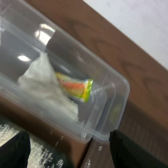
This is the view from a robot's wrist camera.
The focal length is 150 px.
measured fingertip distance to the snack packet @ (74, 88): 25 centimetres
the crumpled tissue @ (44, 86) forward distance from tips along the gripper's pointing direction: 19 centimetres
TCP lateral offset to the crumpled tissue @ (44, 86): 5 centimetres left
